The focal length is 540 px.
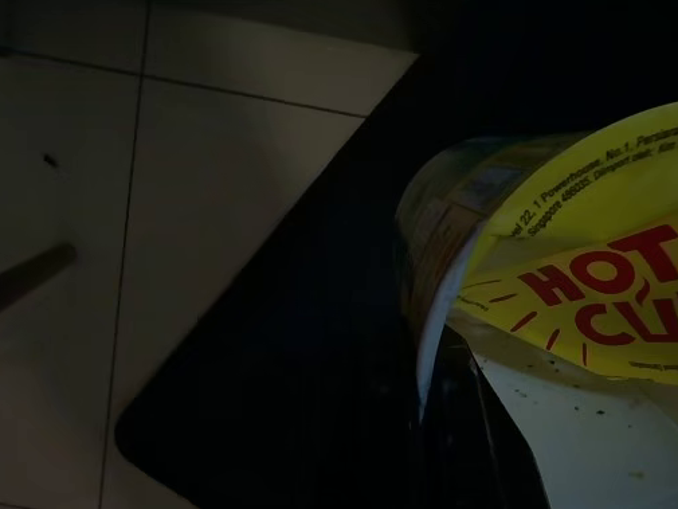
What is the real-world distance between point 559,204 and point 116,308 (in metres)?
0.693

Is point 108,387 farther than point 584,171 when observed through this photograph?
Yes

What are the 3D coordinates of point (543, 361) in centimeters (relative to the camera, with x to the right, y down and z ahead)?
(5.8, 3.0, 15.0)

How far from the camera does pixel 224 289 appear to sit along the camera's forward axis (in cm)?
66.3

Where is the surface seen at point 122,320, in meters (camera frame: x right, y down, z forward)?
(-0.270, 0.083, 0.702)

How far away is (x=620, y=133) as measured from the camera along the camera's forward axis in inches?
2.73

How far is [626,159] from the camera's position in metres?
0.074

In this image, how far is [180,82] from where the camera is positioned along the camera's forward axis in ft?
2.059

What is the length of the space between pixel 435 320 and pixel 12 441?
0.911 metres

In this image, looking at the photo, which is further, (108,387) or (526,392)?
(108,387)

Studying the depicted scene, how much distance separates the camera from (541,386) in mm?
146

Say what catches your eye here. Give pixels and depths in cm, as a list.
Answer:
- Hot Cup noodle cup (612,337): 12.7 cm

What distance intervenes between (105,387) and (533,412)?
0.717 metres

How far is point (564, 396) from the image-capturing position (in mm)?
143

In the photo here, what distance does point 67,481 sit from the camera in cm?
80.6

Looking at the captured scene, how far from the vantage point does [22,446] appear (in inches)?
31.71

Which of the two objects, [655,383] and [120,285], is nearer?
[655,383]
